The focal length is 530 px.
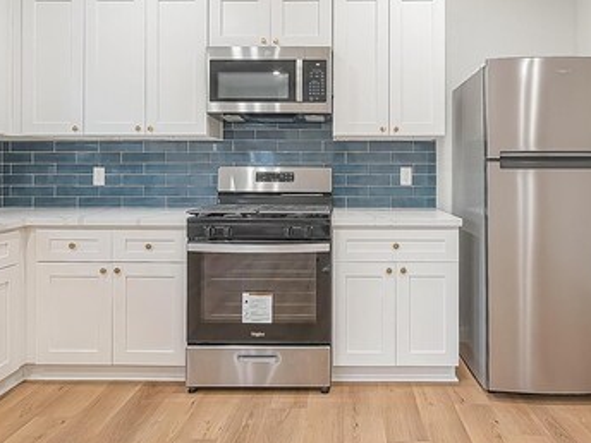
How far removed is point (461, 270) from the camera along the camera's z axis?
3.18m

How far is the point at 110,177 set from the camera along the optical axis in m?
3.55

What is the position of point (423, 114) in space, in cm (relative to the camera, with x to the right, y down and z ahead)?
(76, -63, 302)

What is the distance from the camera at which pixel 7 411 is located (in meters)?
2.71

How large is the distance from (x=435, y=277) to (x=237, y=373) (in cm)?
113

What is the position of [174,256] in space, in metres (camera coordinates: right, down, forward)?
(-0.63, 0.17, 2.88)

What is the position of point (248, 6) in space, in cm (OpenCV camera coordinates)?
(-27, -126, 300)

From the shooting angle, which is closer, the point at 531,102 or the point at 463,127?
the point at 531,102

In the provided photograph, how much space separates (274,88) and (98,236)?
1.23m

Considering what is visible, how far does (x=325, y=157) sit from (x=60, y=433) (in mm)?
2003

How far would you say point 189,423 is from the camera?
2533 millimetres

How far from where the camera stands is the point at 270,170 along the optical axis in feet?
11.1

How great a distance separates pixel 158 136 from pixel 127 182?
51 centimetres

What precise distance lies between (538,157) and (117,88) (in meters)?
2.37

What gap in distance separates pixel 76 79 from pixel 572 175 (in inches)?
109

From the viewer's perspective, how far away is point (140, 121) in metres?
3.16

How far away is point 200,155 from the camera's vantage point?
3.46 metres

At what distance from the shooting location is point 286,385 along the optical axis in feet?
9.24

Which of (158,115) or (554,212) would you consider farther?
(158,115)

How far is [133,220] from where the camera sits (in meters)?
2.88
